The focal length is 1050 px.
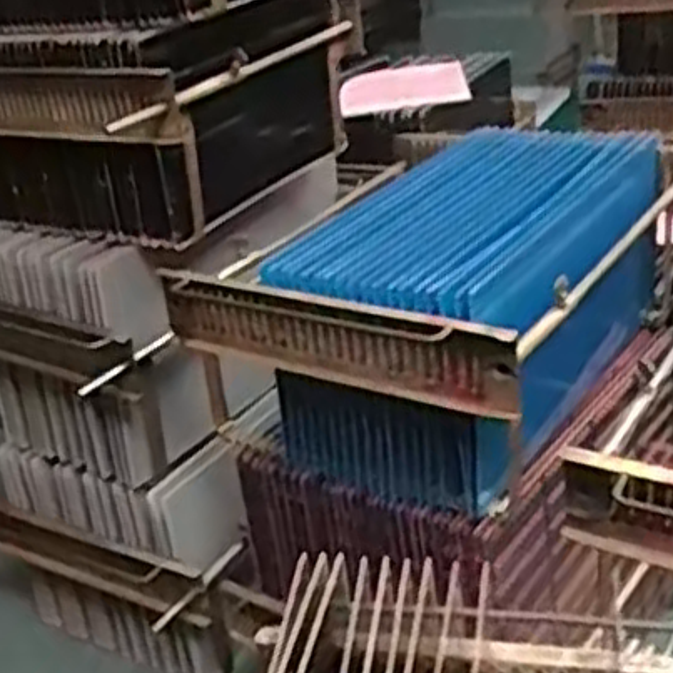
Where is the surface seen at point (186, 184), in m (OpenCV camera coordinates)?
(-0.173, -0.175, 1.197)

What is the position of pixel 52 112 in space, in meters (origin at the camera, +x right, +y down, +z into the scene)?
(-0.345, -0.271, 1.242)

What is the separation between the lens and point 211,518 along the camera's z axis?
1369 mm

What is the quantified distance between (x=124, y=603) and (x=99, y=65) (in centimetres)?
76.0

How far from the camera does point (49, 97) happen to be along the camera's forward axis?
1203 millimetres

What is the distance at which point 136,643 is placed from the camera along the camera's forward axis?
4.973ft

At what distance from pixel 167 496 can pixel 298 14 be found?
0.636m

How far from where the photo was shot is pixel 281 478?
1187mm

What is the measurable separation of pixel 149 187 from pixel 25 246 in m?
0.227

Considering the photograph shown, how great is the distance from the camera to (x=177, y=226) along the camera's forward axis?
1.204 metres

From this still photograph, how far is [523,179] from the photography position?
122.9cm

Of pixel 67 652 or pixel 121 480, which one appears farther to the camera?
pixel 67 652

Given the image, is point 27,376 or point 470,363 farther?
point 27,376

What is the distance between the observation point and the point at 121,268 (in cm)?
124.2

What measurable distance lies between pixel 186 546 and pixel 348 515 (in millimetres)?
299

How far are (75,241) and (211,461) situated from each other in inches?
13.22

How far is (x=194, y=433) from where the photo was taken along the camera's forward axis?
1.365m

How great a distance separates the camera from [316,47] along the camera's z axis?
1330 mm

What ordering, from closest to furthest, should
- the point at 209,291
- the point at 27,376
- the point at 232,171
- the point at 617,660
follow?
the point at 617,660
the point at 209,291
the point at 232,171
the point at 27,376

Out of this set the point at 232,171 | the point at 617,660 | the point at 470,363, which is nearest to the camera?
the point at 617,660

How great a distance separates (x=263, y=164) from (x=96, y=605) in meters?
0.690

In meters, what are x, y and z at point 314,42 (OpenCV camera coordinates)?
(-0.027, -0.375, 1.321)

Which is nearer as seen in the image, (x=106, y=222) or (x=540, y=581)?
(x=540, y=581)
